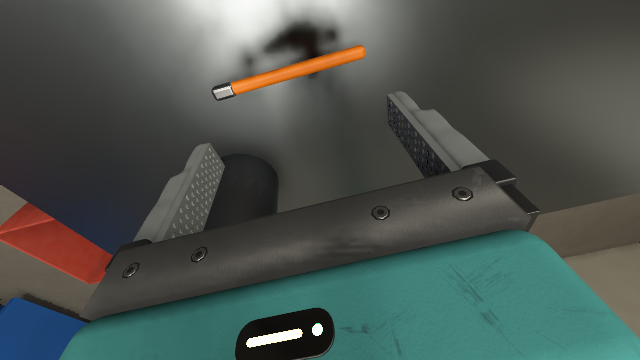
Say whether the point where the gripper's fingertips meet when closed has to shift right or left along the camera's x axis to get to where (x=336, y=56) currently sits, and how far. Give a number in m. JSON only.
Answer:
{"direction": "right", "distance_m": 0.029}

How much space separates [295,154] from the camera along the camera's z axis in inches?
12.86

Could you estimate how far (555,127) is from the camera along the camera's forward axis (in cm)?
34.1

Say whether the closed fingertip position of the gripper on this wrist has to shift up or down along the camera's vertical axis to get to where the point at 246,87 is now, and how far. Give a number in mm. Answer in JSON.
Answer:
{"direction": "up", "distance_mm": 68}

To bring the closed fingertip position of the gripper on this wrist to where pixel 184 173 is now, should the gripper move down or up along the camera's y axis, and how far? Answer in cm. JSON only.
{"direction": "down", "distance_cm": 2.7}

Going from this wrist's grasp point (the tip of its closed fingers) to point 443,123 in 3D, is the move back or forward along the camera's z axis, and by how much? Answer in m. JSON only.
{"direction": "back", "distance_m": 0.046}

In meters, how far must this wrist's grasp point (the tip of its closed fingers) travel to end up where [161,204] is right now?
0.08

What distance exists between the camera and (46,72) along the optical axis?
0.767 feet

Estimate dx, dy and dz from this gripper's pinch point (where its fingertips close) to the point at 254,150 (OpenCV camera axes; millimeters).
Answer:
(-75, -10, 167)

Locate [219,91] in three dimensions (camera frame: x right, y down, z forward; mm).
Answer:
(-106, -93, 249)

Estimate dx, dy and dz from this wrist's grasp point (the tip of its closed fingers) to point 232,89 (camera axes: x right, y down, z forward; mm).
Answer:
(-80, -66, 100)

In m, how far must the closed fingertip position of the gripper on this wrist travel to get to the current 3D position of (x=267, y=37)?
0.14

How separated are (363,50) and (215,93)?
6.30 inches

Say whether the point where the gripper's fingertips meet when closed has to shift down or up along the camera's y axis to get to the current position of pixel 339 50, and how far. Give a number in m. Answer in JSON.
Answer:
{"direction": "up", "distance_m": 0.106}

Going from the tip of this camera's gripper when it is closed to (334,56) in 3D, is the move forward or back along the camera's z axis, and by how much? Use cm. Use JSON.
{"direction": "forward", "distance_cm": 9.0}

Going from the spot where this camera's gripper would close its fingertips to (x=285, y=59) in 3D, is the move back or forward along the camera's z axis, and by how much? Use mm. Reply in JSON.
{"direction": "forward", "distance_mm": 98}

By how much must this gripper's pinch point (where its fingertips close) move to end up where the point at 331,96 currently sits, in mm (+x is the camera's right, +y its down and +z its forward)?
(26, -69, 129)

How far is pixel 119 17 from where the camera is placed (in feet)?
0.69
